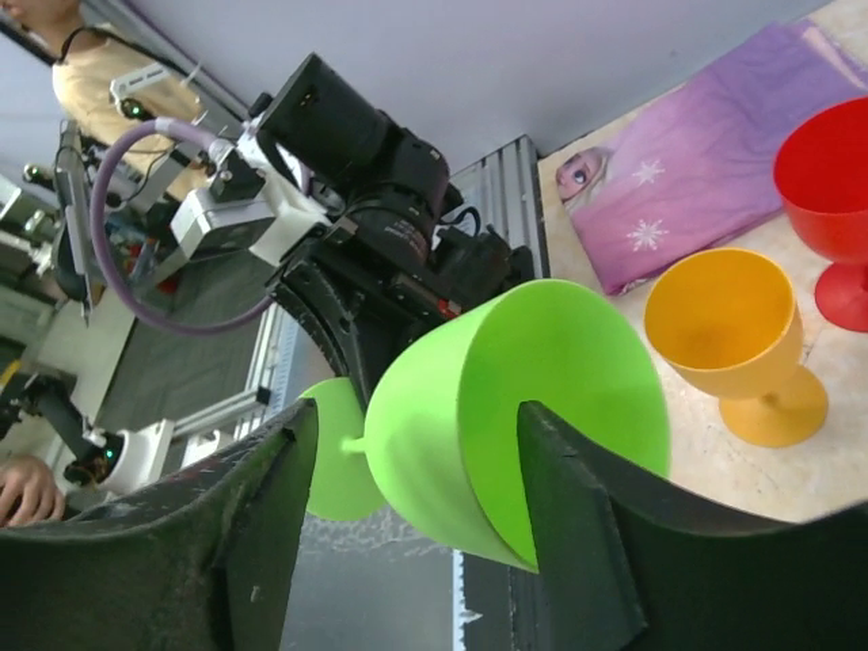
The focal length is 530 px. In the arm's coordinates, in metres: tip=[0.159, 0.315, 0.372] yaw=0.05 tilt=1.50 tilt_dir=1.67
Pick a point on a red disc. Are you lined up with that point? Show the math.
Red disc: pixel (842, 294)
Going straight down, the gripper lands at: (438, 412)
Error right in the image ≈ 0.153 m
Error up in the image ≈ 0.191 m
Image right, in the arm's axes = (cos(yaw), sin(yaw)) = (cos(0.05), sin(0.05)) = (0.999, 0.050)
Image up, in the arm's axes = (-sin(yaw), cos(yaw)) = (-0.050, 0.999)
Move = error right * image right + error up * image up = 0.153 * (0.999, 0.050) + 0.191 * (-0.050, 0.999) = (0.143, 0.198) m
New position = tip + move = (0.159, 0.315) + (0.143, 0.198) = (0.302, 0.513) m
Length of the move = sqrt(0.143^2 + 0.198^2) = 0.244 m
Lined up (within 0.02 m)? 0.244 >= 0.02, so no
